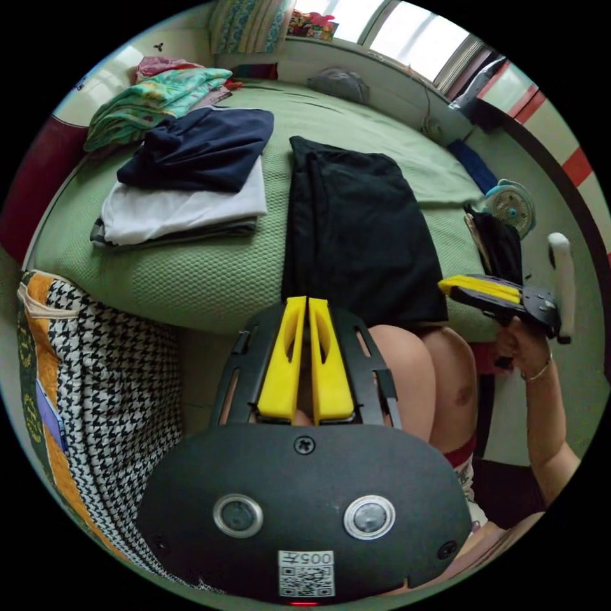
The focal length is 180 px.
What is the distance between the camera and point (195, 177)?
0.724ft

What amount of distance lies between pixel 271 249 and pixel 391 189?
1.092 ft

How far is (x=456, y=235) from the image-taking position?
412 millimetres

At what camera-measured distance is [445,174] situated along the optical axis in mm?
578

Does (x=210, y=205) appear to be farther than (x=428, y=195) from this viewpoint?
No

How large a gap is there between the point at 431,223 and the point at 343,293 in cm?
36.8

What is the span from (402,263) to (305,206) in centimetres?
21.2

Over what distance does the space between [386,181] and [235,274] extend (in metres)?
0.410

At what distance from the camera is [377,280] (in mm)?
301

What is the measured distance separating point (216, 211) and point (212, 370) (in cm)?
59.8

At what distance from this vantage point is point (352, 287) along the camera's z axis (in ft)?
0.949

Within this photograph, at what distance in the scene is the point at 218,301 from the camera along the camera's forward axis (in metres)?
0.252

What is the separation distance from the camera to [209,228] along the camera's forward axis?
235 millimetres

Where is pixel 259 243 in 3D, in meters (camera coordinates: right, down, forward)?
(-0.078, -0.105, 0.265)

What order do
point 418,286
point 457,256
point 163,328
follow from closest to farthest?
1. point 418,286
2. point 457,256
3. point 163,328

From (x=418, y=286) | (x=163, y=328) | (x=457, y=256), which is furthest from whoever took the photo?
(x=163, y=328)

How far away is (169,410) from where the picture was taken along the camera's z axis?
18.89 inches

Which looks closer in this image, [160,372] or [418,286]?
[418,286]

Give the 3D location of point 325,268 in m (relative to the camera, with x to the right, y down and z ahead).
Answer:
(0.025, -0.066, 0.281)

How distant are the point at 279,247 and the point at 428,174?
72.7 cm

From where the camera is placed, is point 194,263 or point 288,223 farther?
point 288,223

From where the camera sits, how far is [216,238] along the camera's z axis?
24.8 centimetres

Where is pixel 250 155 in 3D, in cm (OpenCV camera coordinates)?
(-11.2, -29.1, 25.2)
